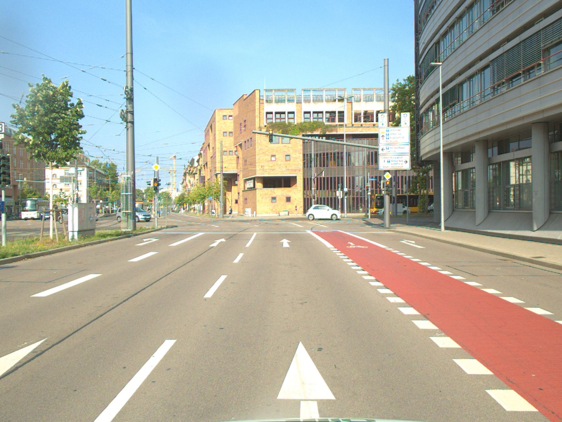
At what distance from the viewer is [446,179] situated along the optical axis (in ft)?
109

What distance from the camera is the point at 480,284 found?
441 inches

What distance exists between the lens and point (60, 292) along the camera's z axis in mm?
10044

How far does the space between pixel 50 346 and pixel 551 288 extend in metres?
8.96

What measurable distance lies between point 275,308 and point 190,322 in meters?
1.51

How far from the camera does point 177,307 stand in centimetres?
869

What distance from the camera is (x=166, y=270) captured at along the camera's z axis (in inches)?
533

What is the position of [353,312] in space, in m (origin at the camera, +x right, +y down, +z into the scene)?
(1.06, 1.41, 8.30)

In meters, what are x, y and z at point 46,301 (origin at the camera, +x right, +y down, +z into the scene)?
(-3.67, 1.36, 9.02)

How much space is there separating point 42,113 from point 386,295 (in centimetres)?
1503

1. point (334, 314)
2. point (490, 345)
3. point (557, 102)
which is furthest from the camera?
point (557, 102)

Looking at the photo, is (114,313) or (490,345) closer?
(490,345)

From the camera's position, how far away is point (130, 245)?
69.9 ft

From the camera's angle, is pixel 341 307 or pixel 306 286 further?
pixel 306 286

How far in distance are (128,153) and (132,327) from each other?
24828 millimetres

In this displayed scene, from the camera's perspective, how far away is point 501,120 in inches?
911

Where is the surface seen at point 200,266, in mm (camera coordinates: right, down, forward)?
(-2038, 1335, 14383)

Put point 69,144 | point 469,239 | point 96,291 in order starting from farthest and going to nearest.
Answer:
point 469,239 → point 69,144 → point 96,291

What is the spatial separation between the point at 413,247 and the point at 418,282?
946 centimetres

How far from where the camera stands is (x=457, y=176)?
33432mm

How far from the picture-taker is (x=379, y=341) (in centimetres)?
662

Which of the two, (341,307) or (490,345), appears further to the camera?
(341,307)

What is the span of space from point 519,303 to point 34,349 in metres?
7.20
